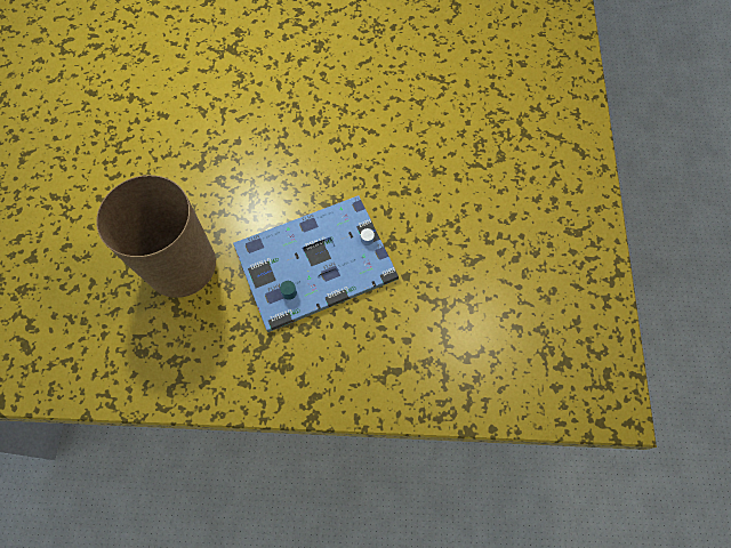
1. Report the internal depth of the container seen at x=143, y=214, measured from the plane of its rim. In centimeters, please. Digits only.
12
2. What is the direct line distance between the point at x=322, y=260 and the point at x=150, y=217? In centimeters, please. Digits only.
19
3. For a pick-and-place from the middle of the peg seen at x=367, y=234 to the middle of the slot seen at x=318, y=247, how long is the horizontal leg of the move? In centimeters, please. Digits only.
6
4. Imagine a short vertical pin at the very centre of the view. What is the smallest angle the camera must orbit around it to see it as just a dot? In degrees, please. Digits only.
22
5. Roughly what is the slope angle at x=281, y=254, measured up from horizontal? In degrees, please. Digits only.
0
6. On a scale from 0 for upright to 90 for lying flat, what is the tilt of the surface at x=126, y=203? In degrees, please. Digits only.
1
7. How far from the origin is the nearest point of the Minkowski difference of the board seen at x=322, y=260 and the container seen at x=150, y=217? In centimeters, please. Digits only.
2
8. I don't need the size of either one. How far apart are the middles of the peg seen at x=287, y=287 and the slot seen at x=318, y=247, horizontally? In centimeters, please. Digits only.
6
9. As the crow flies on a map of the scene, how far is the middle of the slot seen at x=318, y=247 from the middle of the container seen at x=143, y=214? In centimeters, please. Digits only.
16
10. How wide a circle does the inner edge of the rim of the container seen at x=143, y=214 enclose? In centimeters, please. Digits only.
8
